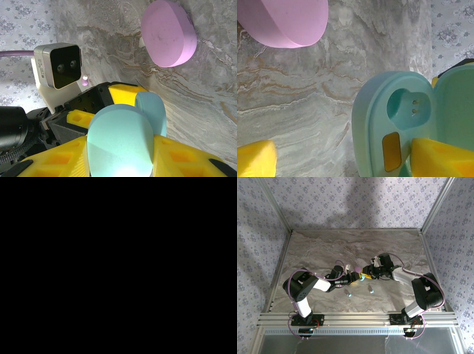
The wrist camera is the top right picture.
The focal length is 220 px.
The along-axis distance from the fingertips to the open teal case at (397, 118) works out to 0.7 cm.
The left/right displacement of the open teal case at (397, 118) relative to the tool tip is 2.4 cm to the right.
